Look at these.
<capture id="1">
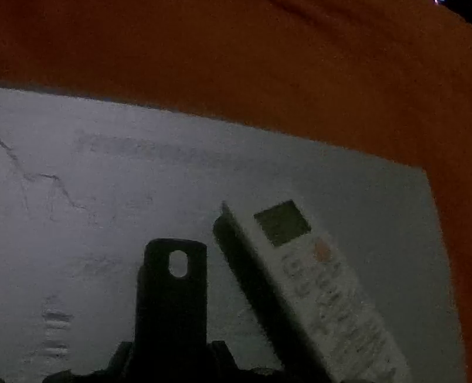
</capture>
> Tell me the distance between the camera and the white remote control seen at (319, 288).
20.3 centimeters.
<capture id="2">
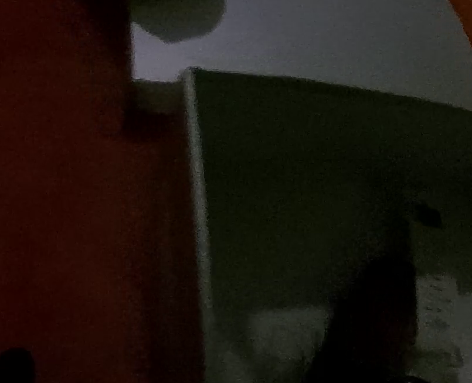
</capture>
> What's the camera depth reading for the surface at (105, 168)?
29.3 centimeters.
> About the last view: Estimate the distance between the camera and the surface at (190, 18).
31.8 centimeters.
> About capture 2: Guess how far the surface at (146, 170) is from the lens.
29.8 centimeters.
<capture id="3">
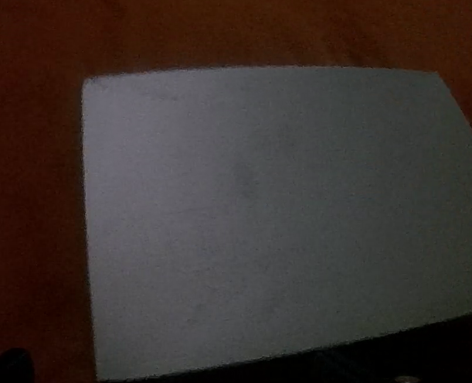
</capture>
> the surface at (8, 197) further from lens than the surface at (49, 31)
No.
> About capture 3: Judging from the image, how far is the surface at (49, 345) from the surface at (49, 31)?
48.0 centimeters.
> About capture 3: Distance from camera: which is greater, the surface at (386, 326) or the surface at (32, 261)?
The surface at (32, 261).
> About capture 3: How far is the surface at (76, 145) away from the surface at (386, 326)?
38.8 centimeters.
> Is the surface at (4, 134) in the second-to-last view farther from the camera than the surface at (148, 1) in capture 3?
No.
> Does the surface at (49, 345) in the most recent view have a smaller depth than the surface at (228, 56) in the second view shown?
No.
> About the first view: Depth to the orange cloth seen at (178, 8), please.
34.3 centimeters.
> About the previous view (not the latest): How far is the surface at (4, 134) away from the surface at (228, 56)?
17.3 centimeters.
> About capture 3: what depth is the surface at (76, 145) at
48.5 centimeters.
